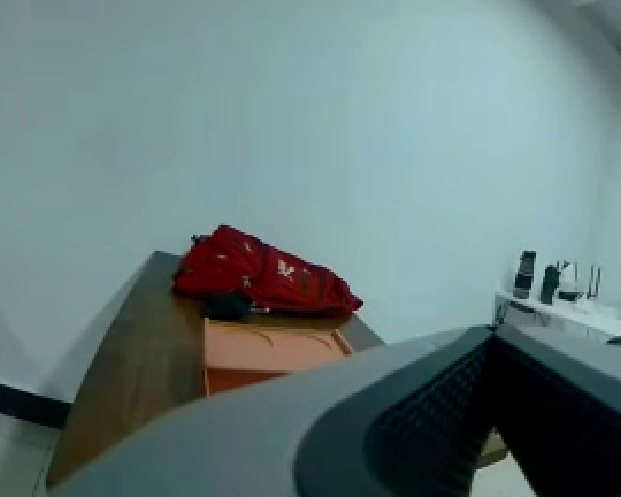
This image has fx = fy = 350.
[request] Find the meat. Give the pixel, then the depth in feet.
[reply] Not found
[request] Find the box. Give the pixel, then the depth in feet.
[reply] (270, 350), 2ft
